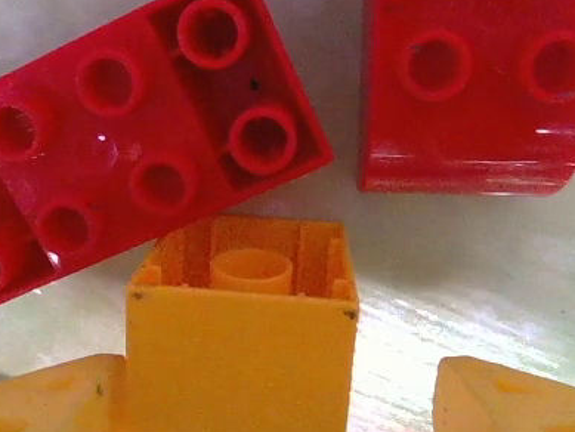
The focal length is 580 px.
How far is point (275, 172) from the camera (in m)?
0.08
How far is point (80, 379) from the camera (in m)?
0.08
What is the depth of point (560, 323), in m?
0.11
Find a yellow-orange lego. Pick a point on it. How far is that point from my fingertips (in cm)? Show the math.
Where the fingertips would meet: at (280, 348), depth ≈ 9.5 cm
Yellow-orange lego: at (241, 306), depth ≈ 7.8 cm
Ahead = object depth - fingertip depth = 7.8 - 9.5 = -1.7 cm
Right of the fingertips ≈ -0.5 cm
Down from the fingertips ≈ -1.1 cm
Straight-line distance = √(ahead² + right² + down²) = √((-1.7)² + (-0.5)² + (-1.1)²) = 2.1 cm
